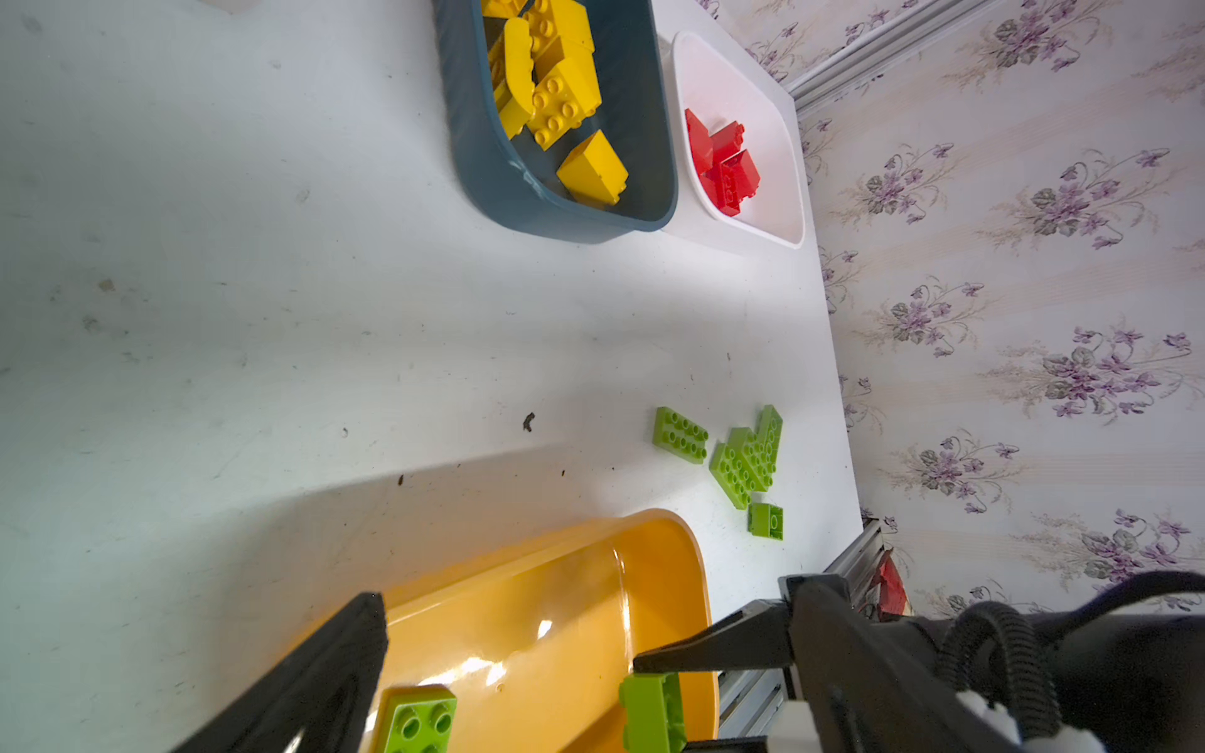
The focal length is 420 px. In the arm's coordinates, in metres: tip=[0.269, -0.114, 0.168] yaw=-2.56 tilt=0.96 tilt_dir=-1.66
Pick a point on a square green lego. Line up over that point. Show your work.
Square green lego: at (416, 712)
Going straight down, the gripper lands at: (385, 537)
Error right in the picture: about 0.019 m
Error up in the picture: about -0.075 m
Picture right, in the arm's axes = (cos(yaw), sin(yaw)) = (cos(-2.56), sin(-2.56)) = (-0.836, -0.549)
Picture up, in the arm's axes = (-sin(yaw), cos(yaw)) = (0.549, -0.836)
Move = error right * picture right + error up * picture up = 0.019 * (-0.836, -0.549) + (-0.075) * (0.549, -0.836) = (-0.057, 0.052) m
New position = tip + move = (0.269, -0.114) + (-0.057, 0.052) = (0.212, -0.062) m
Distance to move = sqrt((-0.057)^2 + 0.052^2) = 0.077 m
Lined up before moving (within 0.02 m)? 0.077 >= 0.02, so no
